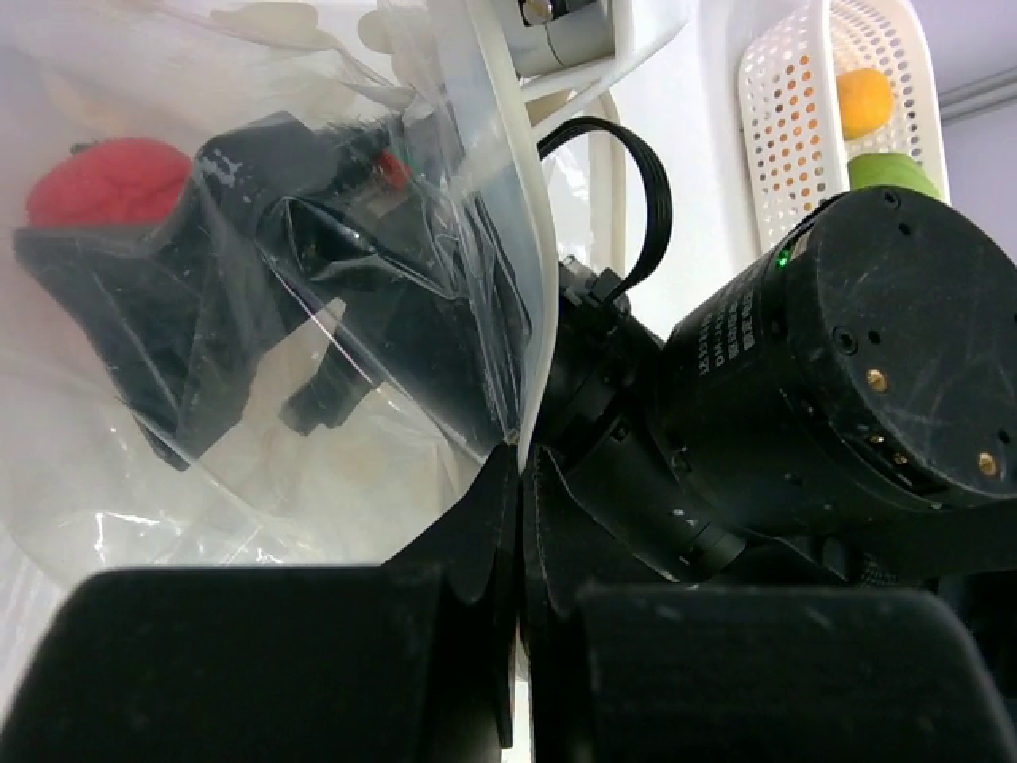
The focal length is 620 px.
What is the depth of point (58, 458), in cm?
22.4
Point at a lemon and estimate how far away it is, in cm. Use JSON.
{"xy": [863, 88], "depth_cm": 55.7}
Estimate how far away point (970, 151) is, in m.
0.771
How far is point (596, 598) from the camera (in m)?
0.034
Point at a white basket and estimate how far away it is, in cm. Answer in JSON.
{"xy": [788, 70], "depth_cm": 45.8}
